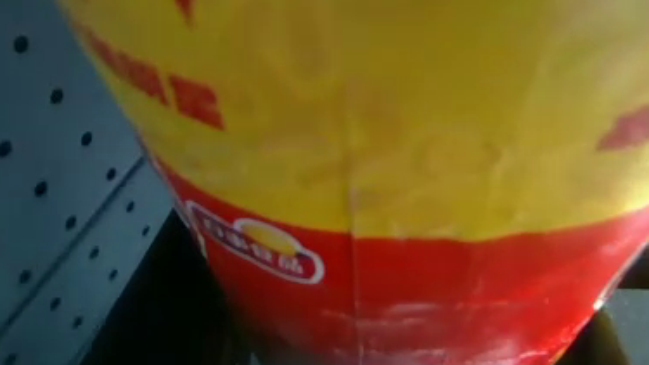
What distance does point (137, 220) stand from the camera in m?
0.271

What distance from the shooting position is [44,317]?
237 millimetres

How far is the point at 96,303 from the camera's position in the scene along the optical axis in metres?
0.265

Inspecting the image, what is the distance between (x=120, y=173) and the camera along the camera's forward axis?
0.246 metres

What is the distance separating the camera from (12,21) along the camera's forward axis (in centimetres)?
17.6

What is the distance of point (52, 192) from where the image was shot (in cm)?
21.6

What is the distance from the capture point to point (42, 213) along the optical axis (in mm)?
216

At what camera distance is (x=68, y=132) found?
0.698 feet
